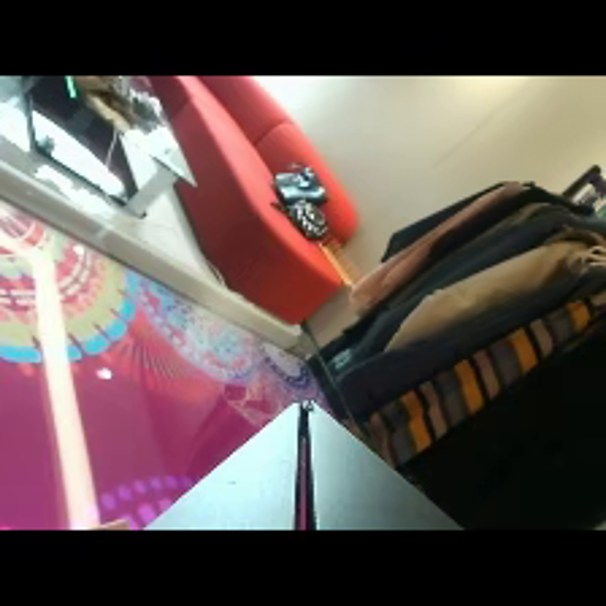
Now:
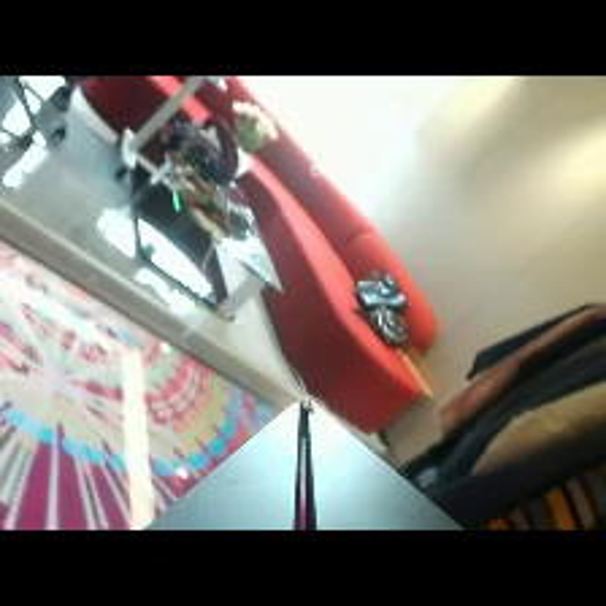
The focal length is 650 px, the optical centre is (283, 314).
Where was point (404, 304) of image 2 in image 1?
[323, 196]
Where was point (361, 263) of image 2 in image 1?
[279, 156]
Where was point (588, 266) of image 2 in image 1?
[501, 151]
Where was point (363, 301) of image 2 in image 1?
[282, 195]
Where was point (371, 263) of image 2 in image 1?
[290, 156]
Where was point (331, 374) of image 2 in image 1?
[251, 270]
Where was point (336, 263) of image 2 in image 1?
[253, 156]
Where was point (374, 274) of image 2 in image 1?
[293, 167]
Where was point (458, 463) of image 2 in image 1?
[373, 344]
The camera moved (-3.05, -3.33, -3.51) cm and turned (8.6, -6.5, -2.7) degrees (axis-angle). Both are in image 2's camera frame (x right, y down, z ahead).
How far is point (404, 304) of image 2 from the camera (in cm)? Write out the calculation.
Match in image 1: (323, 196)
Lens distortion: small
Without the rotation = (323, 196) rotated by (-8.6, 6.5, 2.7) degrees = (400, 298)
Parallax in y = 298 - 304 = -6 px, too small to triangulate
Depth ~ 353.9 cm
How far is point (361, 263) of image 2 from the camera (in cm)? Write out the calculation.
Match in image 1: (279, 156)
Lens distortion: small
Without the rotation = (279, 156) rotated by (-8.6, 6.5, 2.7) degrees = (357, 258)
Parallax in y = 258 - 263 = -5 px, too small to triangulate
Depth ~ 388.7 cm
